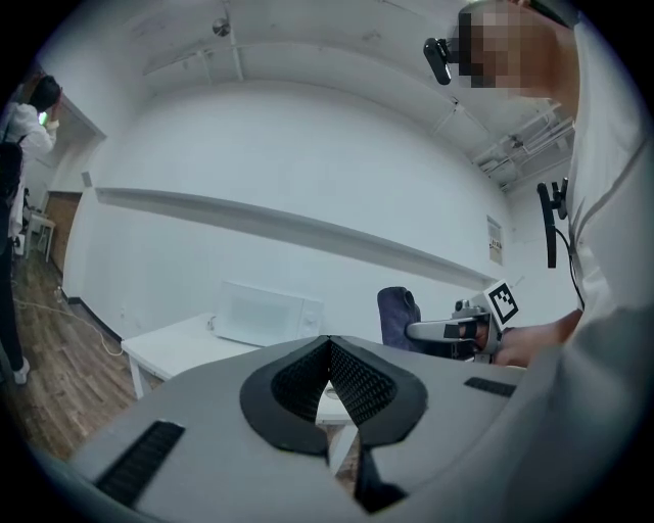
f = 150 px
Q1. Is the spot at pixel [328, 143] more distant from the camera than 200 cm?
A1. No

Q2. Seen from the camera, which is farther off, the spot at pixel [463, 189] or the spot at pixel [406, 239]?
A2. The spot at pixel [463, 189]

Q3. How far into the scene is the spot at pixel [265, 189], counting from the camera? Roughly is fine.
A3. 93 cm

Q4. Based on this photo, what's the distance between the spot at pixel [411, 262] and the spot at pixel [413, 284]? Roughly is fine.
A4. 19 cm

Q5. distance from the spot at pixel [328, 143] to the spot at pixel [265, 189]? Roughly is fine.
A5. 64 cm

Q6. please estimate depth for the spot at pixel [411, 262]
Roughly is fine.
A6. 123 cm

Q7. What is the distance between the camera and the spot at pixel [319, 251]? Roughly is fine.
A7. 111 cm

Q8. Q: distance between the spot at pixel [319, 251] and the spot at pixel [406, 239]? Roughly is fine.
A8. 65 cm

